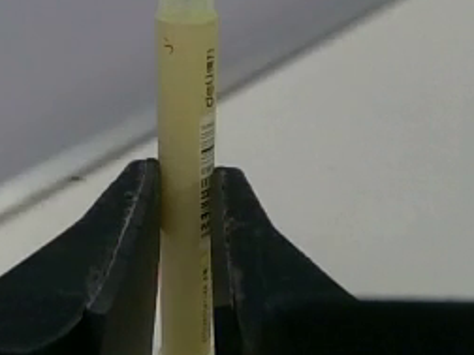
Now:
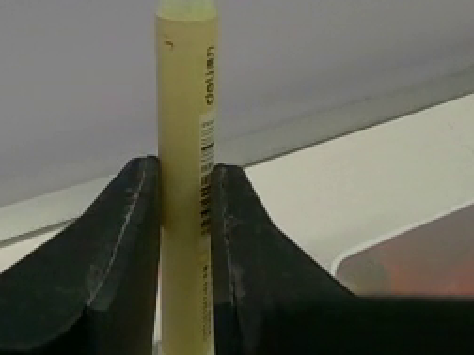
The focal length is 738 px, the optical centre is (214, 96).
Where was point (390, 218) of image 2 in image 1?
hidden
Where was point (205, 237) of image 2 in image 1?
moved
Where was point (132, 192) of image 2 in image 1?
on the gripper
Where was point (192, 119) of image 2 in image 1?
moved
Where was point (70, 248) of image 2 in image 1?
on the gripper
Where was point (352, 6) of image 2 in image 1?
[61, 84]
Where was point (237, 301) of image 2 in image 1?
on the gripper
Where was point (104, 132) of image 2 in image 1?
out of view
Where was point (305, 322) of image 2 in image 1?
on the gripper
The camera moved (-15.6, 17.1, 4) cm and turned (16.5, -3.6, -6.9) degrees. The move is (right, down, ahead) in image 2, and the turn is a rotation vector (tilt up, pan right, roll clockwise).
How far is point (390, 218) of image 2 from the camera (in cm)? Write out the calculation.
Same point in image 1: hidden, so can't triangulate
Depth by eye ≈ 41.0 cm
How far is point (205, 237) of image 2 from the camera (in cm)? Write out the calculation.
Same point in image 1: it moved, so can't triangulate
Depth by eye ≈ 15.2 cm
